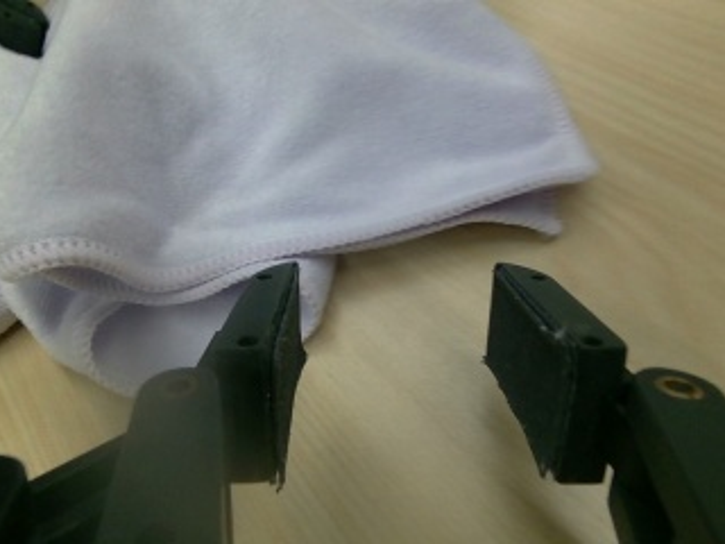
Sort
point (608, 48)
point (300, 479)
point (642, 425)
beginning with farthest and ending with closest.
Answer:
point (608, 48) → point (300, 479) → point (642, 425)

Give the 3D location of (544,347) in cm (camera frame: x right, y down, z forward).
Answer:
(2.9, 1.2, 7.8)

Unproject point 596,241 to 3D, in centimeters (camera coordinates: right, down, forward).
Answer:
(7.4, -1.0, 15.6)

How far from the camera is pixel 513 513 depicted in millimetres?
123

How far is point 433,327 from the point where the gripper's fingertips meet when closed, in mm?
45

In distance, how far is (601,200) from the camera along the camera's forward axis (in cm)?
16.3

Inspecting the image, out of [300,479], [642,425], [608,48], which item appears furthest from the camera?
[608,48]

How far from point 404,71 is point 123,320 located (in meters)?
0.129

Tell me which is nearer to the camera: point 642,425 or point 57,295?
point 642,425

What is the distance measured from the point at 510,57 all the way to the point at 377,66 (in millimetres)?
50

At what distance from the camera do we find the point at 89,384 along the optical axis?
0.537 ft

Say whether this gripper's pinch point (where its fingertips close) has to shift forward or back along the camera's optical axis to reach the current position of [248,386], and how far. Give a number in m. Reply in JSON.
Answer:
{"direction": "back", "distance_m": 0.039}

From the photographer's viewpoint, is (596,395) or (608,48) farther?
(608,48)

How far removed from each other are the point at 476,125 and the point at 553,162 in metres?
0.029

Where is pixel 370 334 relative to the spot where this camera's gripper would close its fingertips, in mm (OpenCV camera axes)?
(-4, 13, 45)

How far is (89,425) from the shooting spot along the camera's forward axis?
154 millimetres

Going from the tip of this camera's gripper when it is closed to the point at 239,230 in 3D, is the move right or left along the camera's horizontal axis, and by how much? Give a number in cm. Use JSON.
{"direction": "left", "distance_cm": 4.7}

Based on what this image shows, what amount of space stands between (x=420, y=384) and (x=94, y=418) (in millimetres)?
104

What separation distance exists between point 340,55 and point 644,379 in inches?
5.92

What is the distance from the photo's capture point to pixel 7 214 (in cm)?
11.7

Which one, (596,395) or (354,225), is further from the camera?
(354,225)

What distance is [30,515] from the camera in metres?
0.055

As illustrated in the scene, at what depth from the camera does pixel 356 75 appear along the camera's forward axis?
17.5cm

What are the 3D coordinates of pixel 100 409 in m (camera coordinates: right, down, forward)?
(-0.085, 0.044, 0.157)

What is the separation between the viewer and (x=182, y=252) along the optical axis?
15.8 cm

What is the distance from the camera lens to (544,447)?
8.0 centimetres

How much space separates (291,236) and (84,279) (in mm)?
61
